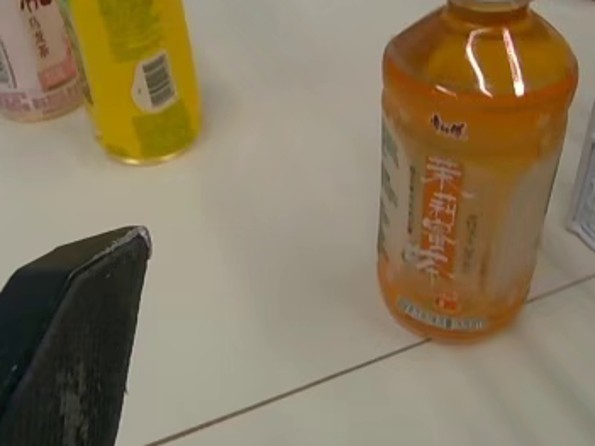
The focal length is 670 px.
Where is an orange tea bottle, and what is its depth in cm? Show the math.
Position in the image: (480, 77)
Opposite edges: (383, 125), (563, 130)
Size in pixels = sqrt((563 - 383)^2 + (130 - 125)^2) = 180 px
True size ≈ 5.7 cm
Distance = focal length * true size / size in pixels = 670 * 5.7 / 180 = 21.2 cm
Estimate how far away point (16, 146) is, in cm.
39.0
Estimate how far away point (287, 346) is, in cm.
27.3
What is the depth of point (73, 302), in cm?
7.2
